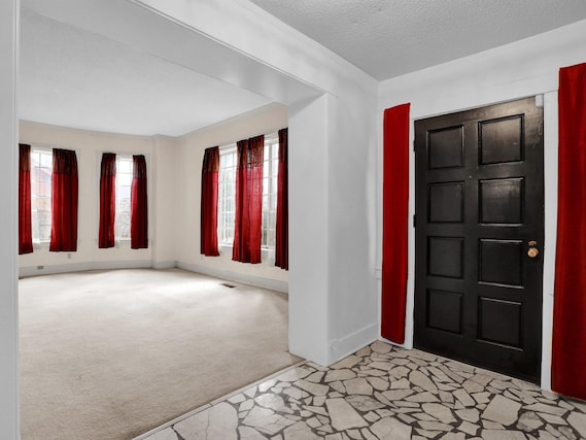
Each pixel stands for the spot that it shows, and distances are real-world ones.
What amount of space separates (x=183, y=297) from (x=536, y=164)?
4417 millimetres

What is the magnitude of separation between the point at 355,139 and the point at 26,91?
14.9 ft

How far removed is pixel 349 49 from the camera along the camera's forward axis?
2.87 m

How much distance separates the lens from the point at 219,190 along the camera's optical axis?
6673 mm

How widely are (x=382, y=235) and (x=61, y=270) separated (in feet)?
21.3

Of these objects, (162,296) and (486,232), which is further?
(162,296)

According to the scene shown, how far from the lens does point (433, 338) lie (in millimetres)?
3176

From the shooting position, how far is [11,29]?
138cm

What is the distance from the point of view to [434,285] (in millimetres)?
3180

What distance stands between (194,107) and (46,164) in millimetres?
3578

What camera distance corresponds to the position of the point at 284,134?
197 inches

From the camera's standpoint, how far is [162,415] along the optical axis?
2142mm

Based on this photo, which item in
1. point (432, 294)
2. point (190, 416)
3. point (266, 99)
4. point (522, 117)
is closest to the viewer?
point (190, 416)

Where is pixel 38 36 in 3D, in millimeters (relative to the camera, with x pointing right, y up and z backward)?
(-2362, 1702, -3220)

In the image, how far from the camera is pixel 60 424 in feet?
6.69

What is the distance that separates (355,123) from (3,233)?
270cm

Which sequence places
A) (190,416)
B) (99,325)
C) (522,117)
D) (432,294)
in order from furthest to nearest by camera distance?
(99,325) > (432,294) > (522,117) > (190,416)

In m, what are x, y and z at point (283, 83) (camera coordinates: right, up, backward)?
(-0.07, 1.06, -2.73)

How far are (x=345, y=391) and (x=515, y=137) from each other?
2.31 m

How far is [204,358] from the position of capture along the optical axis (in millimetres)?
2996

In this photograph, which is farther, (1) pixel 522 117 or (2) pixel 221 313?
(2) pixel 221 313

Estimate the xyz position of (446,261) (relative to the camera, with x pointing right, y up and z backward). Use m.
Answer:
(1.35, -0.36, -3.11)
